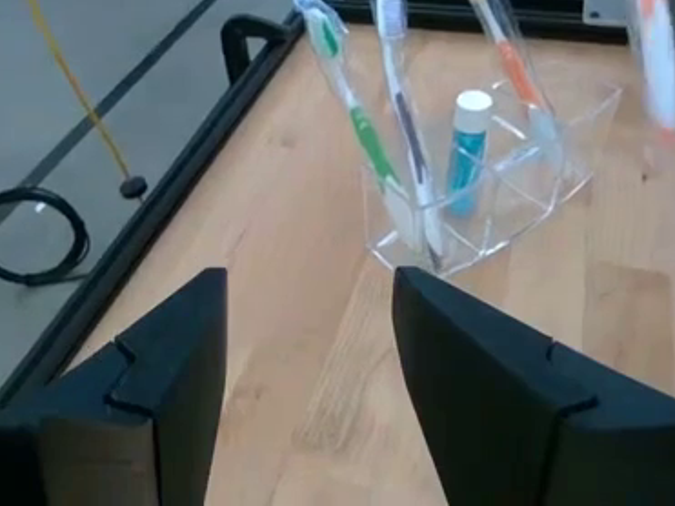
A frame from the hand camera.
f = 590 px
| the blue toothpaste tube at x=468, y=141 left-right relation to gripper | Right |
| the blue toothpaste tube at x=468, y=141 offset from the gripper tips along pointing direction | 0.278 metres |
